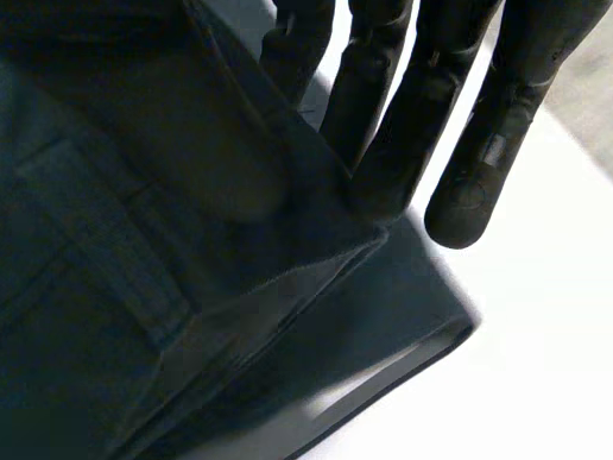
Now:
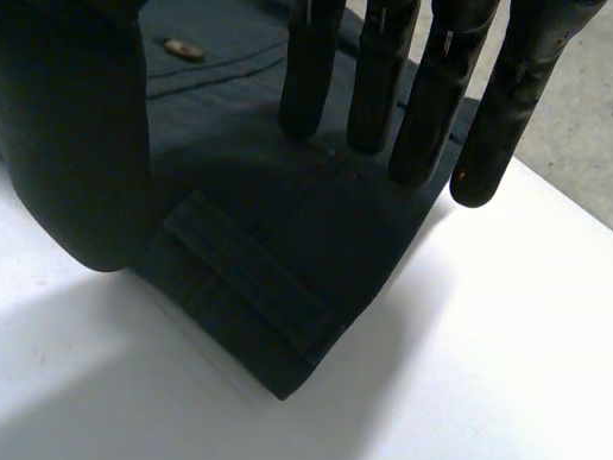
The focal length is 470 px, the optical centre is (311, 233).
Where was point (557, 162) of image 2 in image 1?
[599, 73]
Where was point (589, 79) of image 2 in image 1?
out of view
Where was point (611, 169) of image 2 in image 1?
out of view
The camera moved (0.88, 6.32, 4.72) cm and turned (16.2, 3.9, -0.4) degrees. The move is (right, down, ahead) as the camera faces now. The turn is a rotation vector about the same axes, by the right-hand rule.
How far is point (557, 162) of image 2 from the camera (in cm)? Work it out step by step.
Same point in image 1: (599, 73)
Lens distortion: small
Corrected for the turn = (599, 73) rotated by (-16.2, -3.9, 0.4) degrees = (544, 217)
Shift in y = 217 − 162 = 55 px
Pixels from centre = 217 − 233 = -16 px
Depth = (focal length × move down − pixels from centre × move ahead) ÷ shift = (470 × 6.32 − (-16) × 4.72) ÷ 55 = (2970.4 − (-75.52)) ÷ 55 = 3045.92 ÷ 55 = 55.4 cm
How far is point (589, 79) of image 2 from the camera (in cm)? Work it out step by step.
Same point in image 1: out of view, so can't triangulate
Depth by eye ≈ 53.2 cm
